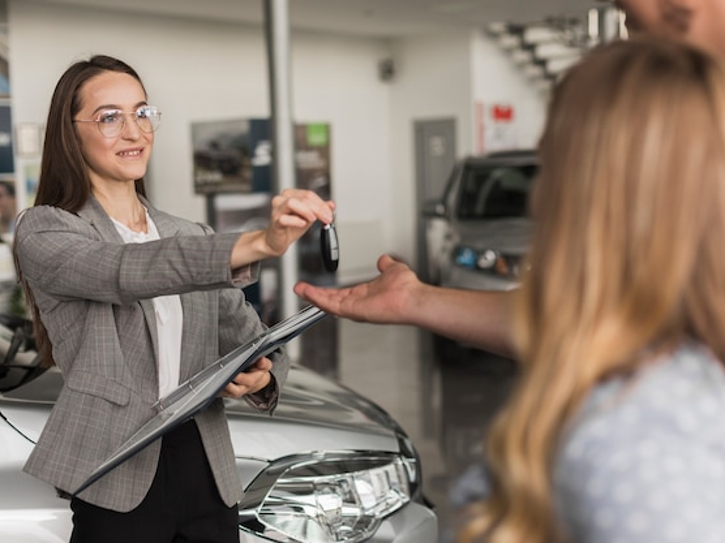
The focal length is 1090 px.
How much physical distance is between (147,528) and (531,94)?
43.3 feet

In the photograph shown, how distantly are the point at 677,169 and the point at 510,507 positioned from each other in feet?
1.19

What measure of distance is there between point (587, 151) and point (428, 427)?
566cm

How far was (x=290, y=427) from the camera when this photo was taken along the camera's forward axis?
2832 millimetres

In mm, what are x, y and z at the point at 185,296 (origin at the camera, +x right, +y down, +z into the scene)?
(-364, 51, 2243)

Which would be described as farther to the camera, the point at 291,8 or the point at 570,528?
the point at 291,8

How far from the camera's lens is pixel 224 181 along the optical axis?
1015 centimetres

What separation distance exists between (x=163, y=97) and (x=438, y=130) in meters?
4.15

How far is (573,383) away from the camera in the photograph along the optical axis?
1.03m

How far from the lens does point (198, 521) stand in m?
2.22

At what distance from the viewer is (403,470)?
3078 millimetres

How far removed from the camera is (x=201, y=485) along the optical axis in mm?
2212

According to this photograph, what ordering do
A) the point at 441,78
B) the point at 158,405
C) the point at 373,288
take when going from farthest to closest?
the point at 441,78 > the point at 158,405 > the point at 373,288

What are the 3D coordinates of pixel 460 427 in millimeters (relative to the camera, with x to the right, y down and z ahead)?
(600, 954, 6634)

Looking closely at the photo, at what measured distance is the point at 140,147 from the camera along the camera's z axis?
223cm

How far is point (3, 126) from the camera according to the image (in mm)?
9672

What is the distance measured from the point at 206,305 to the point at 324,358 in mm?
6874

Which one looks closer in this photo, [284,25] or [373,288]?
[373,288]

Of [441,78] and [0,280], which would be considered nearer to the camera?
[0,280]

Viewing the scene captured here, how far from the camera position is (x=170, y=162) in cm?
1131

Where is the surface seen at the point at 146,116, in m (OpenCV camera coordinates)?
(-0.45, -0.32, 2.25)

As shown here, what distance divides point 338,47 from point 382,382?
6579 mm

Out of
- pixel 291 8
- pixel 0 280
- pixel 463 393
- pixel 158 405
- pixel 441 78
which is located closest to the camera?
pixel 158 405
